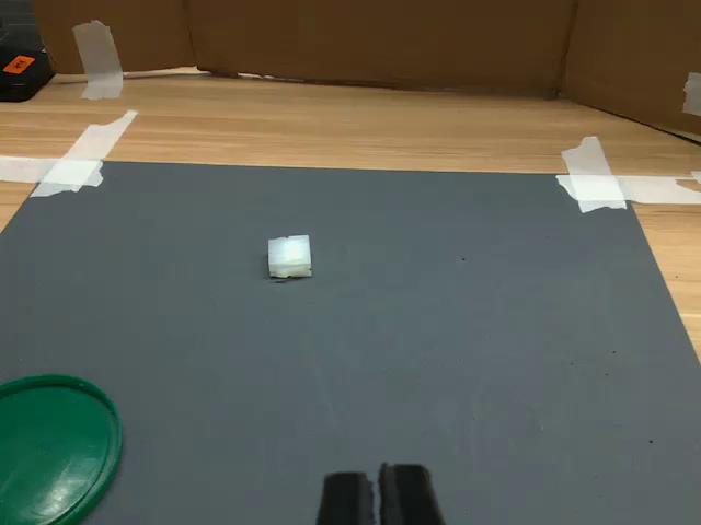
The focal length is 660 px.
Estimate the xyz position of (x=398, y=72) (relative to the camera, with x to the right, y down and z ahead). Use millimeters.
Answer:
(39, -163, 569)

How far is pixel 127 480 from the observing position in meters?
0.288

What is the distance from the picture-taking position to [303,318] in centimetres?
36.2

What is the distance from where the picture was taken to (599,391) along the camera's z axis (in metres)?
0.324

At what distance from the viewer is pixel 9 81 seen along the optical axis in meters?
0.555

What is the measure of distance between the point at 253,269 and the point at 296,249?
0.029m

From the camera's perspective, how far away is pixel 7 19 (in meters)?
0.645

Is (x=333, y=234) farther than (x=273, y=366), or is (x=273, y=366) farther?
(x=333, y=234)

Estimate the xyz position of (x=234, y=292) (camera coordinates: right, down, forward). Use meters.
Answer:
(-0.067, 0.016, 0.378)

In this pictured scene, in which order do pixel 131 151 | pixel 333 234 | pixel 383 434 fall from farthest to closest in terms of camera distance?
1. pixel 131 151
2. pixel 333 234
3. pixel 383 434

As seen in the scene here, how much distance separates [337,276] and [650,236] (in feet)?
0.644

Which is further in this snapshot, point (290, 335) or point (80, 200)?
point (80, 200)

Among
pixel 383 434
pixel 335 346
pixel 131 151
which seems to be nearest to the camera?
pixel 383 434

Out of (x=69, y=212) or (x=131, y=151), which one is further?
(x=131, y=151)

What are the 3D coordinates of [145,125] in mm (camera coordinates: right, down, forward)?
(-164, -110, 530)

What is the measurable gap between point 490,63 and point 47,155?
354 mm

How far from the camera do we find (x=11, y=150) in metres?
0.500

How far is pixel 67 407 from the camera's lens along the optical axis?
1.027 feet

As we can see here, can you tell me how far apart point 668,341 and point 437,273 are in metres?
0.126

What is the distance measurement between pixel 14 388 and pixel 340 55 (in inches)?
14.68

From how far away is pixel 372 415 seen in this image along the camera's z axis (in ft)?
1.027

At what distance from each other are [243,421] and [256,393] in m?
0.017

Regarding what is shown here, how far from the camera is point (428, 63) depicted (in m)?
0.560
